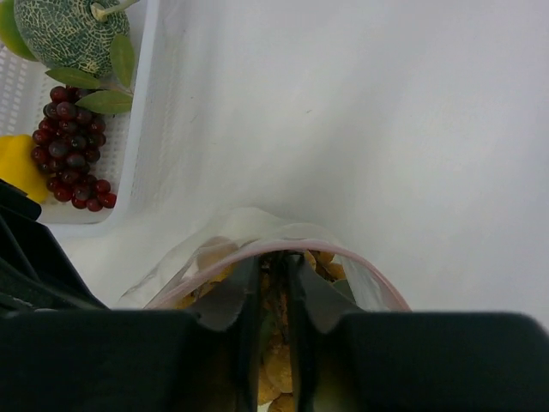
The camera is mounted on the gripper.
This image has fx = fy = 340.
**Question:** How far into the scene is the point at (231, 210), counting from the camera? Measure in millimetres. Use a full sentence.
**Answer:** From the lens, the point at (231, 210) is about 423 mm away.

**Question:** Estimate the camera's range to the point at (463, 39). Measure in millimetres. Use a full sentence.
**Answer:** The point at (463, 39) has a depth from the camera of 433 mm.

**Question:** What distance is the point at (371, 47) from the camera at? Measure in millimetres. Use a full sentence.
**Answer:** The z-distance from the camera to the point at (371, 47) is 444 mm.

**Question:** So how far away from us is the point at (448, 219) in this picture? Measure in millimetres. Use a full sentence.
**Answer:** From where the picture was taken, the point at (448, 219) is about 396 mm away.

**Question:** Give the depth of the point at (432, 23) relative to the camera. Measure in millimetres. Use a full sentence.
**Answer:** The depth at the point at (432, 23) is 441 mm.

